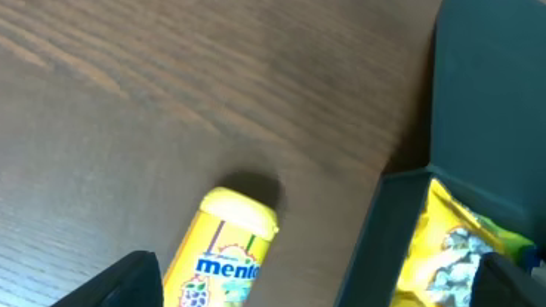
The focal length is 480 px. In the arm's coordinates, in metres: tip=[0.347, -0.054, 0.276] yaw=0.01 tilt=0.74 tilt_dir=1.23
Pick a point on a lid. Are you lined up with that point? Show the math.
Lid: pixel (238, 209)
Going straight down, the gripper lands at: (202, 237)
Error right in the image ~ 0.022 m
Error up in the image ~ 0.018 m
Image right, in the arm's axes = (cos(yaw), sin(yaw)) = (cos(0.01), sin(0.01)) = (1.000, 0.010)
Image up, in the arm's axes = (-sin(yaw), cos(yaw)) = (-0.010, 1.000)
Move = error right * image right + error up * image up = 0.022 * (1.000, 0.010) + 0.018 * (-0.010, 1.000) = (0.022, 0.018) m
Goal = tip + move = (0.347, -0.054) + (0.022, 0.018) = (0.369, -0.036) m
Length of the move = sqrt(0.022**2 + 0.018**2) = 0.028 m
Lined up (within 0.02 m)? 0.028 >= 0.02, so no
